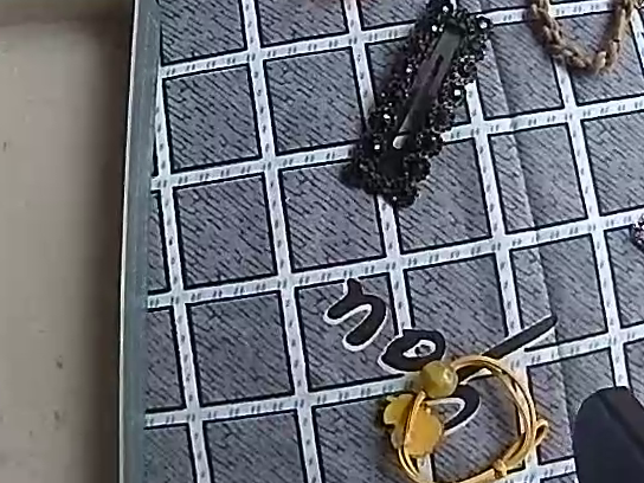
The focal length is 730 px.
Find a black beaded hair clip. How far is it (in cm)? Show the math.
Pixel: (418, 104)
Opposite edges: (384, 85), (457, 121)
Size in the image = sqrt((457 - 384)**2 + (121 - 85)**2) = 81 px
True size ~ 3.0 cm
Distance from the camera = focal length * true size / size in the image = 730 * 3.0 / 81 = 27.0 cm
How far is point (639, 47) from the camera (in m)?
0.266
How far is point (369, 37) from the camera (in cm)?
27.5
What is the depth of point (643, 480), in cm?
8.3
